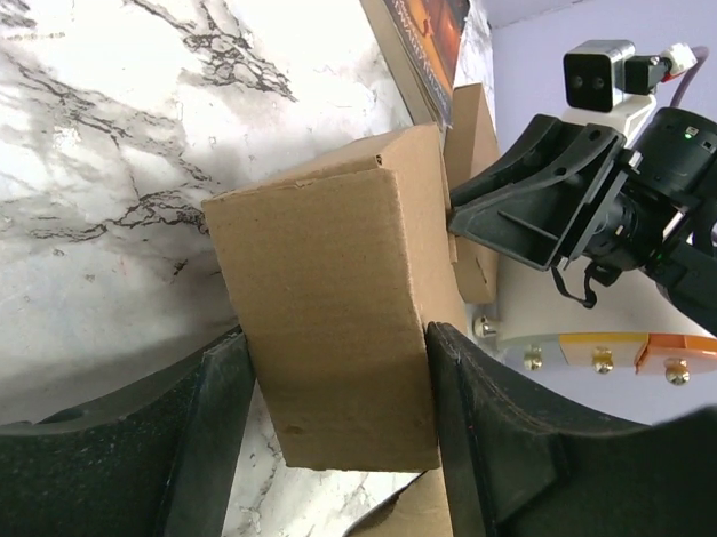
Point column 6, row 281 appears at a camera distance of 112 millimetres.
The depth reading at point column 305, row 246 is 122 millimetres.
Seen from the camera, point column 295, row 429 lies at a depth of 143 millimetres.
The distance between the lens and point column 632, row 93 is 299 millimetres.
